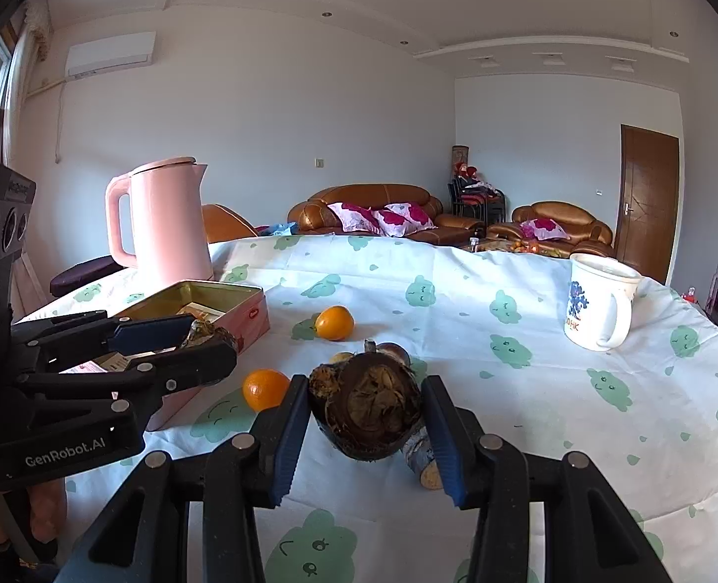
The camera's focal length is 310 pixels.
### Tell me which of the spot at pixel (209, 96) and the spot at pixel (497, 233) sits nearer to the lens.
the spot at pixel (209, 96)

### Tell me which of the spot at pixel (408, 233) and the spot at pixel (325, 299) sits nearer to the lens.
the spot at pixel (325, 299)

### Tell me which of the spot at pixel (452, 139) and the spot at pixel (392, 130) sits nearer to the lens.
the spot at pixel (392, 130)

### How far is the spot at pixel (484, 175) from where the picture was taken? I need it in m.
~4.08 m

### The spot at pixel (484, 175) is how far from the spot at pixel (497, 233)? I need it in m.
~1.43 m

